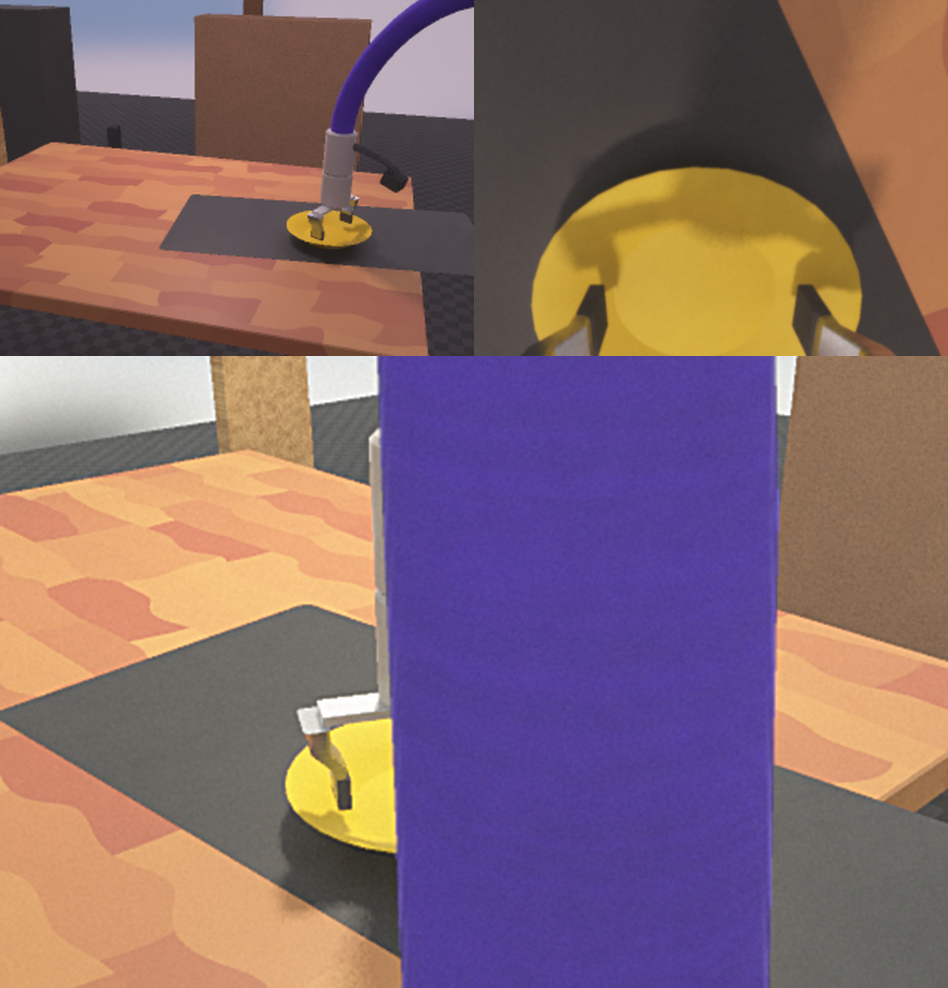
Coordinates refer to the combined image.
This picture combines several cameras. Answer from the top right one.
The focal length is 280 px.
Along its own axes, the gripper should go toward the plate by 0.1cm to the left and 1.2cm up.
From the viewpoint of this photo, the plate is 14.8cm away.
